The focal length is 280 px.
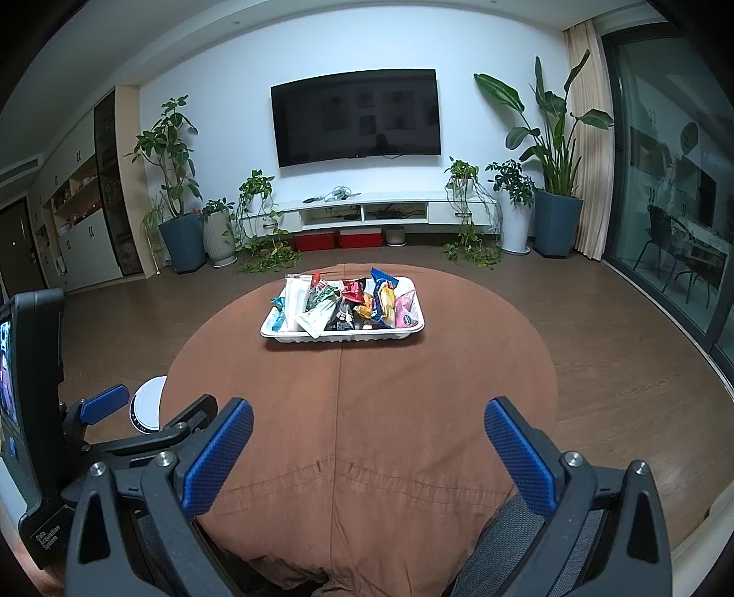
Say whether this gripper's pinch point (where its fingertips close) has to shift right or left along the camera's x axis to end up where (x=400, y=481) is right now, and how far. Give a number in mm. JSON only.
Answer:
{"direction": "right", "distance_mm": 33}

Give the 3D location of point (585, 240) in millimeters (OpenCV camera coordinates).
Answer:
(2284, -766, 2188)

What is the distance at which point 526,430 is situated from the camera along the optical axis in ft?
0.275

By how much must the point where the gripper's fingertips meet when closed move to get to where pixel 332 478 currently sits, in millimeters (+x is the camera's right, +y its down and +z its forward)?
(-36, 133, 125)

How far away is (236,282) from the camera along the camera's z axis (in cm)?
205.8

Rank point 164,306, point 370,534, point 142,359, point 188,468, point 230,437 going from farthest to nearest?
point 164,306 > point 142,359 > point 370,534 > point 230,437 > point 188,468

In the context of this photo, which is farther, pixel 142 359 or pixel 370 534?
pixel 142 359

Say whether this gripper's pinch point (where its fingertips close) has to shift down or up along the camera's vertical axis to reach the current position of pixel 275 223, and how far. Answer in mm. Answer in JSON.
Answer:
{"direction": "up", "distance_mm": 796}

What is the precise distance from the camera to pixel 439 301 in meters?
0.557

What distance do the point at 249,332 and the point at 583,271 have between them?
2.600 meters

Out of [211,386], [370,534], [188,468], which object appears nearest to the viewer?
[188,468]

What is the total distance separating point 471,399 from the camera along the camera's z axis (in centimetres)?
33.3

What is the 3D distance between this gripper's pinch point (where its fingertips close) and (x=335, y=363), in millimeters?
300

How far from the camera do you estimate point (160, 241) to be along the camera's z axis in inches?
93.40

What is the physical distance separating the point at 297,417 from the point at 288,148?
2.483 metres

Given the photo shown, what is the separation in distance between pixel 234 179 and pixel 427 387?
2.709 metres

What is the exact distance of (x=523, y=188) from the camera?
1970mm

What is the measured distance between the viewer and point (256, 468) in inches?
10.42

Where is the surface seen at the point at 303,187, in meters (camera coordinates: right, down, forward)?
(-0.569, -1.155, 2.345)

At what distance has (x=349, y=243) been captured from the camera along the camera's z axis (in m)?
2.372

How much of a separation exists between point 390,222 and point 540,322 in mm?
1390

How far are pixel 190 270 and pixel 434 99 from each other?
2.757 m

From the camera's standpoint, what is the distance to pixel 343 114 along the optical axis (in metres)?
1.967

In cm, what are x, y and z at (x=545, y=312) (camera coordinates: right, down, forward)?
(108.4, -0.7, 144.9)

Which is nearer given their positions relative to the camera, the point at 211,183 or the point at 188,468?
the point at 188,468

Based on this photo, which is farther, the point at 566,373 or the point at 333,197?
the point at 333,197

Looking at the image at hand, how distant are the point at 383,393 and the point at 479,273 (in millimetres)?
1815
